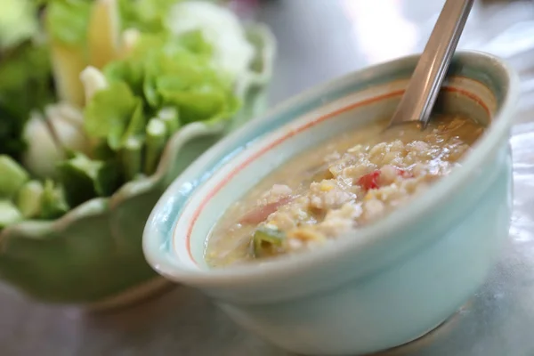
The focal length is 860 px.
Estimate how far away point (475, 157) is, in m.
0.248
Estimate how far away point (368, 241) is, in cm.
24.0
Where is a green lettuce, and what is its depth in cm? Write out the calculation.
Position in the image: (159, 89)
Opposite edges: (84, 114), (216, 69)
Span in pixels = sqrt((216 - 84)^2 + (114 - 69)^2) = 139 px
True span: about 6.2 cm
Distance from the camera = focal length * true span / span in pixels = 860 * 6.2 / 139 = 38.4 cm
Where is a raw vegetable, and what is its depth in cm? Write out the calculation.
Position in the image: (52, 139)
Opposite edges: (29, 171), (74, 108)
Span in pixels = sqrt((74 - 29)^2 + (171 - 108)^2) = 77 px
True span: about 3.6 cm
Distance from the camera = focal length * true span / span in pixels = 860 * 3.6 / 77 = 40.2 cm
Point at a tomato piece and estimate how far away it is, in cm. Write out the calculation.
Position in the image: (376, 176)
Opposite edges: (358, 183), (409, 172)
Span in pixels = sqrt((409 - 358)^2 + (183 - 172)^2) = 52 px
True span: about 1.8 cm
Distance from the camera = focal length * true span / span in pixels = 860 * 1.8 / 52 = 29.8 cm
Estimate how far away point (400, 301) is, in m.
0.259
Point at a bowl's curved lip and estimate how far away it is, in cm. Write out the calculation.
Position in the image: (341, 246)
Opposite edges: (159, 272), (514, 109)
Span in pixels = sqrt((514 - 159)^2 + (272 - 109)^2) = 391 px
True span: about 11.3 cm
Distance from the camera = focal length * true span / span in pixels = 860 * 11.3 / 391 = 24.9 cm
